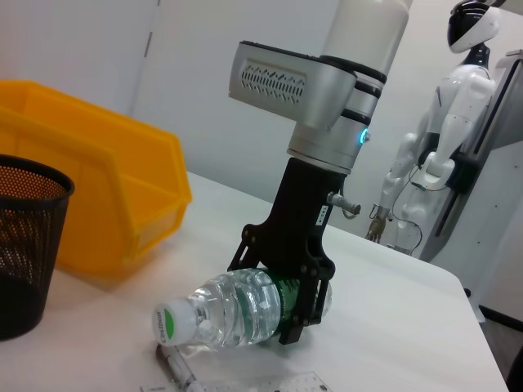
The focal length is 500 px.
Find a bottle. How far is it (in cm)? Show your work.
Position in the image: (237, 307)
Edge pixels: (221, 275), (230, 345)
Span in pixels = √((230 - 221)² + (345 - 275)²) = 71 px
True span ≈ 5.2 cm
Distance = focal length · true span / span in pixels = 500 · 5.2 / 71 = 36.6 cm
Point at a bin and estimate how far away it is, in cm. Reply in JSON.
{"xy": [98, 204], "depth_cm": 41.8}
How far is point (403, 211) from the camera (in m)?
1.949
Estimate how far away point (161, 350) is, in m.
0.372
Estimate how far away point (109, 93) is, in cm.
81.1
